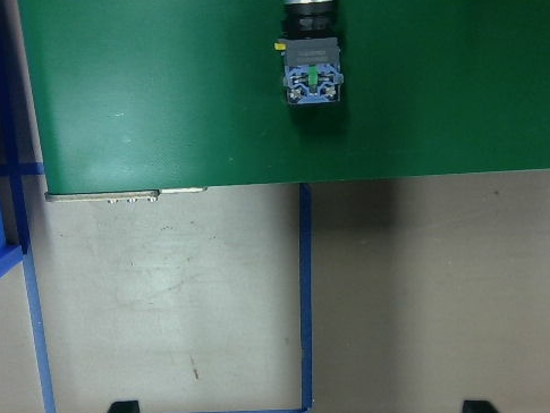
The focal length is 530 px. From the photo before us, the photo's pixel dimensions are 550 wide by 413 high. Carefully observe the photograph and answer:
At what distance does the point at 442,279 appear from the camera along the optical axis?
46.9 cm

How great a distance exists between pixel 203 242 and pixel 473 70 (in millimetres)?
250

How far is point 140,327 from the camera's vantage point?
47.5 centimetres

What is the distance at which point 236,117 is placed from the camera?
369 mm

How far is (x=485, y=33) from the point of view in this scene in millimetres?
361

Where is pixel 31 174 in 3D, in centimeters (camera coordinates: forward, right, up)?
(44.0, -20.3, 2.7)

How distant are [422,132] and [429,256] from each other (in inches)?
5.36

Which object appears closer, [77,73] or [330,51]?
[330,51]

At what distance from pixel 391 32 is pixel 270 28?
8.2cm

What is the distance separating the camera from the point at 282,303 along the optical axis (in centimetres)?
47.2

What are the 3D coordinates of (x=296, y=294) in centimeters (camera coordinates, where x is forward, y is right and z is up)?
(47.0, 1.9, -7.8)

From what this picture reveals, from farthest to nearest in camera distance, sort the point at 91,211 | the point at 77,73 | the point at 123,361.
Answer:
the point at 123,361
the point at 91,211
the point at 77,73

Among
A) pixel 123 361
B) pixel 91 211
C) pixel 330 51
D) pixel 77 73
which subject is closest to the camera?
pixel 330 51

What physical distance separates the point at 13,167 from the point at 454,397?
446mm

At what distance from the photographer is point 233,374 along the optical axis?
1.600 feet

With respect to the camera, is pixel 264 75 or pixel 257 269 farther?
pixel 257 269

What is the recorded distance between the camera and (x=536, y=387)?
49.7cm

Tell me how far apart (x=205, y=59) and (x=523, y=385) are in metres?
0.41

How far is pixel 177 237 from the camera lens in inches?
17.94

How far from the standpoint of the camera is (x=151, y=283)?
46.5 centimetres

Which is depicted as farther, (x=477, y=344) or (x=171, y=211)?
(x=477, y=344)

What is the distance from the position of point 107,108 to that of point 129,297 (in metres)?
0.18

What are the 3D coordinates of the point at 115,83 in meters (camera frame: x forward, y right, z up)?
(0.363, -0.109, 0.084)
